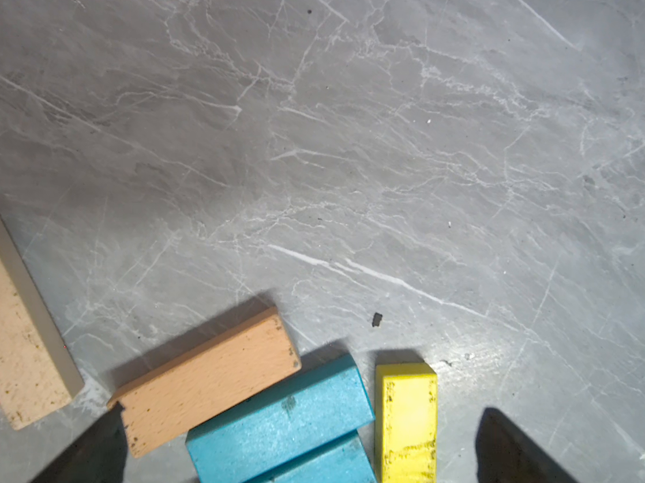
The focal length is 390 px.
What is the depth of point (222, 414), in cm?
19.0
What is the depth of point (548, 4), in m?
0.208
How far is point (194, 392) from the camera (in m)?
0.184
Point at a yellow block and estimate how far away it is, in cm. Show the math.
Position in the image: (403, 382)
Edges: (378, 460), (436, 460)
Size in the image = 436 - 378 = 58 px
Actual size ≈ 3.0 cm
Distance = focal length * actual size / size in the image = 390 * 3.0 / 58 = 20.2 cm
